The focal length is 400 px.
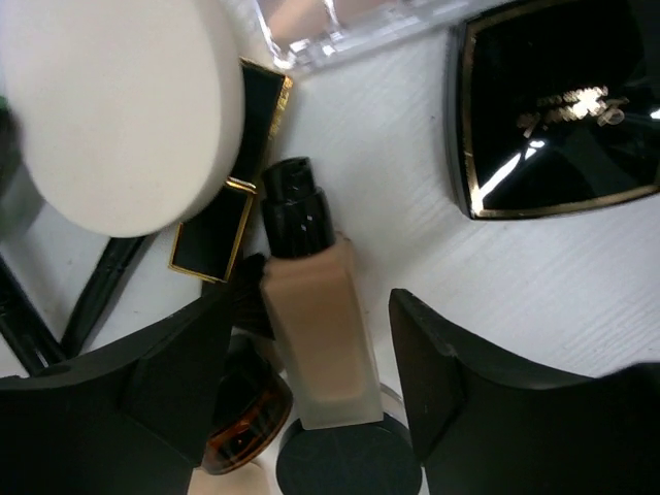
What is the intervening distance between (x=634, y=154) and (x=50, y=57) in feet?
0.594

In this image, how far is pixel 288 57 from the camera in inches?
5.29

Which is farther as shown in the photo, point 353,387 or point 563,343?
point 563,343

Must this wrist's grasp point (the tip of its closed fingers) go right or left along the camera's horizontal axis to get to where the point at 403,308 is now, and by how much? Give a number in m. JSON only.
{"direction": "right", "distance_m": 0.028}

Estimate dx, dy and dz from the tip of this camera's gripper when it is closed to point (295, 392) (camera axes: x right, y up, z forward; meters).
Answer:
(-0.008, -0.037, 0.004)

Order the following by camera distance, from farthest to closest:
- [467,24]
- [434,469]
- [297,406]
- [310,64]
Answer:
[297,406]
[310,64]
[467,24]
[434,469]

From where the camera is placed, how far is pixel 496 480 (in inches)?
2.64

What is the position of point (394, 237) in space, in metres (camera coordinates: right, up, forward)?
(0.024, 0.006, 0.158)

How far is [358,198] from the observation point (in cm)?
15.3

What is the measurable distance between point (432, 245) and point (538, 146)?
5.1cm

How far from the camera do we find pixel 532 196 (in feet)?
0.427

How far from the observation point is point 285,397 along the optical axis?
16.1cm

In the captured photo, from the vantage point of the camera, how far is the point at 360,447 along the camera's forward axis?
0.530 feet

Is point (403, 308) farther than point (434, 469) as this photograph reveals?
Yes

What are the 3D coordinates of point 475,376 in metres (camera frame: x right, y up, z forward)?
(0.025, -0.021, 0.069)

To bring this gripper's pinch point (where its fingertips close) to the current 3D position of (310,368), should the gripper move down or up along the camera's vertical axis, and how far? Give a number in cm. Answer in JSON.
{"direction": "down", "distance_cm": 2.6}

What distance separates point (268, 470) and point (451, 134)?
0.595 feet

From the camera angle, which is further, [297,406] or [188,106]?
[297,406]

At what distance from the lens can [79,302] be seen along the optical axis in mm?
168

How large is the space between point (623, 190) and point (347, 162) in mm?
91

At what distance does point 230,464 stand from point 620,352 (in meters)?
0.166

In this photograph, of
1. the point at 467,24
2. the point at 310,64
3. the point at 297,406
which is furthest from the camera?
the point at 297,406

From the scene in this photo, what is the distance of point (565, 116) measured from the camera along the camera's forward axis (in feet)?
0.396

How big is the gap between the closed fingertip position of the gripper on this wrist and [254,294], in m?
0.027

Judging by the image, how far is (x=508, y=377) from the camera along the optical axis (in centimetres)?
6.7

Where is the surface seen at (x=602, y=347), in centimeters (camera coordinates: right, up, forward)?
(11.5, -4.0, 17.0)

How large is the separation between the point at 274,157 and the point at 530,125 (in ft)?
0.282
